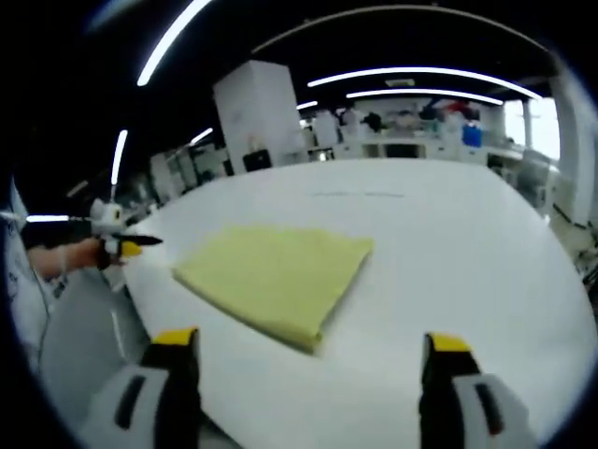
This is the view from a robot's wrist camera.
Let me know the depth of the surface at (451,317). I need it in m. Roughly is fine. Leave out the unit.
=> 0.16
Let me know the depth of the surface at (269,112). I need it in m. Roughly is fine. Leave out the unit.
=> 2.53
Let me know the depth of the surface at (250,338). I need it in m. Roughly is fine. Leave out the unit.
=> 0.20
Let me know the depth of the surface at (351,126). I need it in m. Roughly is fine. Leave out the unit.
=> 2.21
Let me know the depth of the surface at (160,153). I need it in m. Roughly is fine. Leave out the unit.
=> 4.18
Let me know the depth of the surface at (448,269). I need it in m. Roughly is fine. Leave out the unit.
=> 0.22
